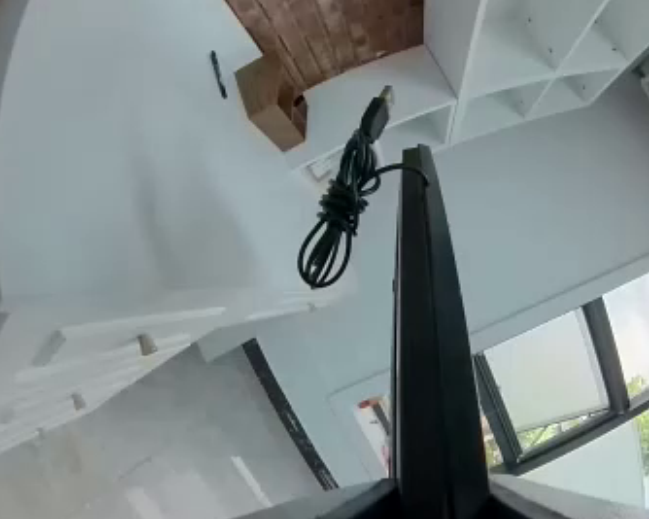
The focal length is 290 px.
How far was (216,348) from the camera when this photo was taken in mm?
1236

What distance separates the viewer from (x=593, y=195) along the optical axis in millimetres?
1058

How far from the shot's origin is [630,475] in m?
1.071

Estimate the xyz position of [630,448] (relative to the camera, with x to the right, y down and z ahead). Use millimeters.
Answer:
(2305, 1381, 1119)

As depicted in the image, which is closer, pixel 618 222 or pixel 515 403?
pixel 618 222

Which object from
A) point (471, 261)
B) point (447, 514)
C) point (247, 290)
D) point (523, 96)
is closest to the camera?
point (447, 514)

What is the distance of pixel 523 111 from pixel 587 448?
2275mm

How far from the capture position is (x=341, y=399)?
139.5 centimetres

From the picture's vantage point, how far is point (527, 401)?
1.367 meters

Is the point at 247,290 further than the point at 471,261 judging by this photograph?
No

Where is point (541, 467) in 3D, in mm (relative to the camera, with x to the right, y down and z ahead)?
(1471, 1456, 1335)

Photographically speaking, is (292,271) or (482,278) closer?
(292,271)

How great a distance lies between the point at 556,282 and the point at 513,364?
65.2cm

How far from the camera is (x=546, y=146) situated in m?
1.154

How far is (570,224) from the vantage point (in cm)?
107.4

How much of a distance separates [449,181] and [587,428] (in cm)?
188.1

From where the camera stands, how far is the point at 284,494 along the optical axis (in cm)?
115.9

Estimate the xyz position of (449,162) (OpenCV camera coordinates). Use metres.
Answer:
(0.534, -0.464, 1.263)

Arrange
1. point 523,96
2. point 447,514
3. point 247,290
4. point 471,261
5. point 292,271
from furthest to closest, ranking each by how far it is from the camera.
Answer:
point 471,261, point 523,96, point 292,271, point 247,290, point 447,514

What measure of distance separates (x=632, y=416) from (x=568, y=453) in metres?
0.564

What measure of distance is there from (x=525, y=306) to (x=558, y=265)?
259 millimetres

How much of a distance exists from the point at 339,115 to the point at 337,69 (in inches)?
7.29

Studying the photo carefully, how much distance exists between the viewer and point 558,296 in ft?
3.428
